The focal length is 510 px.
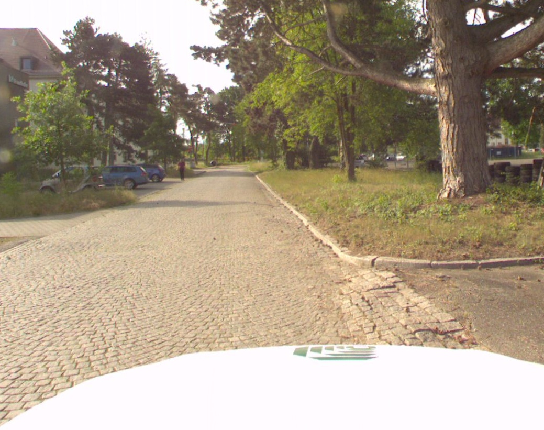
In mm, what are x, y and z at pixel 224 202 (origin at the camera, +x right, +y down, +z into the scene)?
(-1577, -517, 18670)

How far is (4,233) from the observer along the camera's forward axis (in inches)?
499

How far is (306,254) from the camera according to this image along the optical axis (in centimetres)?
801

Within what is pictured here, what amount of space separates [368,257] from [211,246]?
3.23 metres

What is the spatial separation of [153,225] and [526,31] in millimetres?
9344

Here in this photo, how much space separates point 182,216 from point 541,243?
32.3 ft

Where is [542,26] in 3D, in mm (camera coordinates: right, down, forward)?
(5044, -3415, 8575)

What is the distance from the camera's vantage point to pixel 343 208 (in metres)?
12.6

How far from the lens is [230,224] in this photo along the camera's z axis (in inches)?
481

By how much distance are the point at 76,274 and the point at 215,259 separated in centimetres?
192

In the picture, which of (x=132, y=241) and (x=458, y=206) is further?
(x=132, y=241)

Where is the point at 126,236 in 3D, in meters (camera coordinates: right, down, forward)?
(-2.93, 0.40, 11.10)

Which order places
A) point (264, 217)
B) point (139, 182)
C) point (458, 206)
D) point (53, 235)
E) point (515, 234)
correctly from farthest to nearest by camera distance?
point (139, 182), point (264, 217), point (53, 235), point (458, 206), point (515, 234)

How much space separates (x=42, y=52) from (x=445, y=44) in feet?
215

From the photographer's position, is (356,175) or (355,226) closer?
(355,226)

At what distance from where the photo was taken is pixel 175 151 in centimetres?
5279

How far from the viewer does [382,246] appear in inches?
288

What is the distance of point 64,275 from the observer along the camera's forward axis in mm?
7531

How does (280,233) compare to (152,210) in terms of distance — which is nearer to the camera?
(280,233)

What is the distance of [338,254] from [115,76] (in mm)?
57881

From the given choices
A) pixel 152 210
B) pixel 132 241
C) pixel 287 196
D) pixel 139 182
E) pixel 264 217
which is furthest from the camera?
pixel 139 182

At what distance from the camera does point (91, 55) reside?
55.7 metres

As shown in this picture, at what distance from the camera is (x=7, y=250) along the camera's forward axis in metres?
10.1
